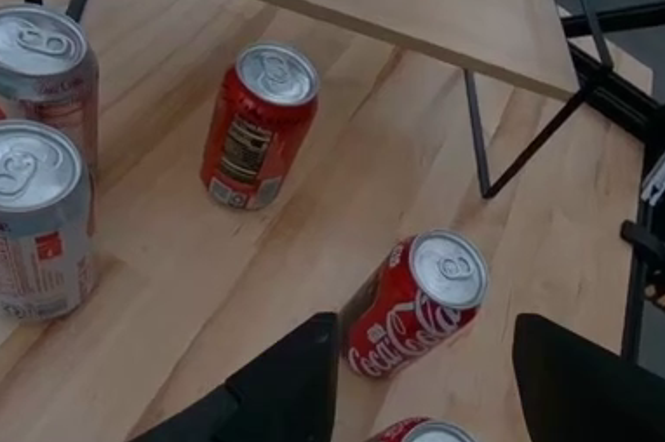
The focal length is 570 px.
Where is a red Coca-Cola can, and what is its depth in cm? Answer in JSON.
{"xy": [415, 301], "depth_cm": 33.0}
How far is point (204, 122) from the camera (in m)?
0.476
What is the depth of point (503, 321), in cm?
49.6
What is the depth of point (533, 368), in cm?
9.6
